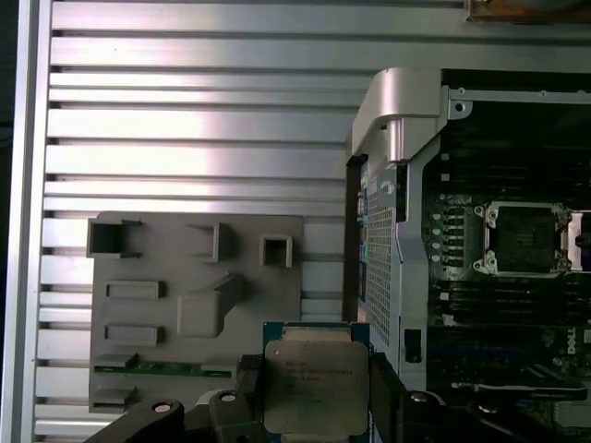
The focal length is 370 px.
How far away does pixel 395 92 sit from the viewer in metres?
0.222

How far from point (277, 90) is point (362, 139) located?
0.151 metres

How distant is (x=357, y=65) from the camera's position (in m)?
0.394

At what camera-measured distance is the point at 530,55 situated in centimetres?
39.3

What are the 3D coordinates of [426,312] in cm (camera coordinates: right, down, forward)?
(7.8, 5.1, 21.6)

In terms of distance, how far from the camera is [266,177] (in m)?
0.392

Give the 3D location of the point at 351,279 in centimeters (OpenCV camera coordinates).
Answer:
(5.8, 5.4, 36.9)

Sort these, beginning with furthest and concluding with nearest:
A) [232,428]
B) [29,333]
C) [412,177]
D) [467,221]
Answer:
[29,333], [467,221], [412,177], [232,428]

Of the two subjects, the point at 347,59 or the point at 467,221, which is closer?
the point at 467,221

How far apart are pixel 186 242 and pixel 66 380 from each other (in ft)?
0.647

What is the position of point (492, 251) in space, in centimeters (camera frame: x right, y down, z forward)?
(19.9, 2.6, 36.4)

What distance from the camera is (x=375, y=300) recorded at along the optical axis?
0.292 m

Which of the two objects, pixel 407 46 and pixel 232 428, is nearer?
pixel 232 428

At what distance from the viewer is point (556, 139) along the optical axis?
32.9 centimetres

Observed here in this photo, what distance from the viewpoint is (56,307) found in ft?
1.280

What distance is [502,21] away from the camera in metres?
0.394

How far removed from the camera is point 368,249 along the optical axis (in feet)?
1.067

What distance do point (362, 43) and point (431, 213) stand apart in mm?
198

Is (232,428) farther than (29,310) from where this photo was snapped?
No

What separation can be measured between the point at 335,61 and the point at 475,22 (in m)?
0.158

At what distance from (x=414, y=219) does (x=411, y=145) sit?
4.6cm

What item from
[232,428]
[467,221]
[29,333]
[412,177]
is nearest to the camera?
[232,428]

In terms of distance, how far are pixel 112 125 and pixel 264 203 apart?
0.614ft
